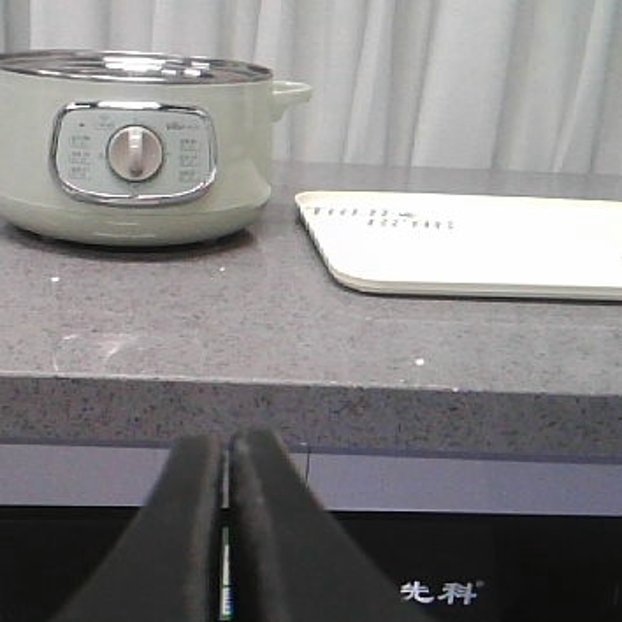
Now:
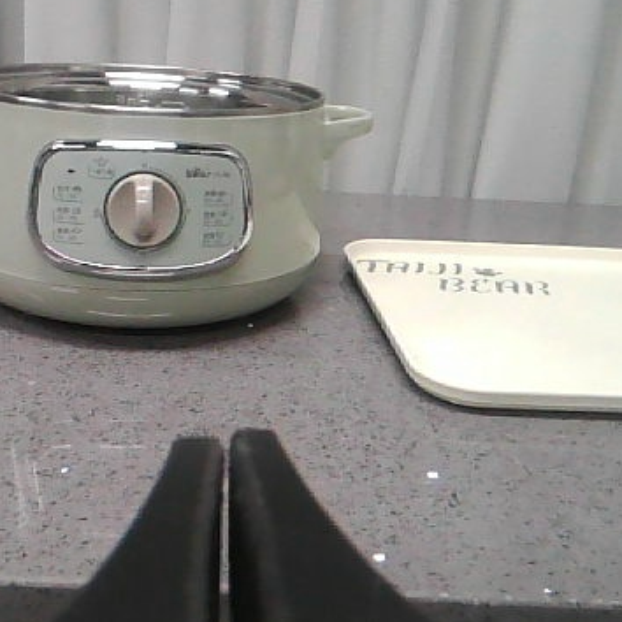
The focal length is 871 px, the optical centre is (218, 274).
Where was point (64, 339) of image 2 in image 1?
[76, 255]
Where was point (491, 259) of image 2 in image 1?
[410, 204]
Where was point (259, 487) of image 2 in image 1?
on the gripper
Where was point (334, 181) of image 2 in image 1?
[295, 152]
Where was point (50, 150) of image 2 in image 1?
[65, 109]
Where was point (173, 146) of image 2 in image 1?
[156, 106]
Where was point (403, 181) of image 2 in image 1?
[352, 149]
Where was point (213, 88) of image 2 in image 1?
[188, 70]
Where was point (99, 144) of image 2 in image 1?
[101, 105]
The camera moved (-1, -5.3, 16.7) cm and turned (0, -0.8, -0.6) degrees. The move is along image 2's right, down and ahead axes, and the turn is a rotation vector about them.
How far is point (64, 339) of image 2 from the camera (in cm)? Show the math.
Same point in image 1: (76, 255)
Lens distortion: small
Corrected for the turn = (76, 255) rotated by (0, 0.8, 0.6) degrees = (89, 254)
Disparity in y = 254 - 339 = -85 px
Pixels from centre = 254 - 274 = -20 px
Depth = (focal length · move down - pixels from centre · move ahead) / disparity = (871 · (-5.3) - (-20) · 16.7) / (-85) = (-4616.3 - (-334)) / (-85) = -4282.3 / (-85) = 50.4 cm
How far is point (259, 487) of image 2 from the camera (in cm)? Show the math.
Same point in image 1: it moves with the camera, so can't triangulate
Estimated depth ≈ 10.0 cm
